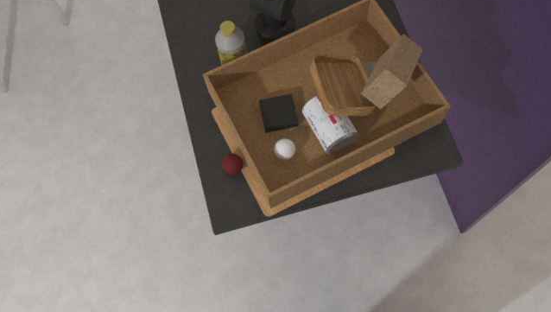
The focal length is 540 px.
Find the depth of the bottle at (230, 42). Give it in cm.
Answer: 110.6
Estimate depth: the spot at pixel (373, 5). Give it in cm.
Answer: 116.2
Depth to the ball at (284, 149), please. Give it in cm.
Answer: 107.6
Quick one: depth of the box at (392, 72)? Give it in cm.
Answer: 99.0
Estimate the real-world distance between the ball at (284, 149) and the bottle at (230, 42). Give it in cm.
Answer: 24.6
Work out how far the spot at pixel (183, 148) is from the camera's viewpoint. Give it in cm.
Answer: 205.9
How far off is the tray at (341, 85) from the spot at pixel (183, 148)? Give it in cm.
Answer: 108.8
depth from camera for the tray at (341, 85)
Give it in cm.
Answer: 109.1
